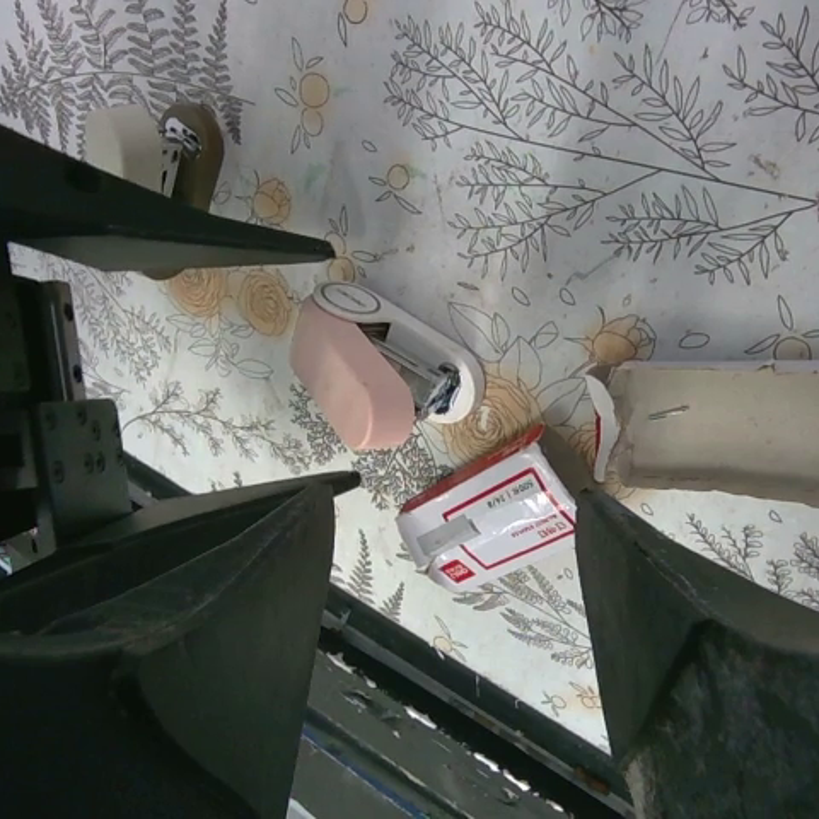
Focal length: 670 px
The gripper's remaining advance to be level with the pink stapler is 2.2 inches.
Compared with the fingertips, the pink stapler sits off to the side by 0.9 inches to the left.
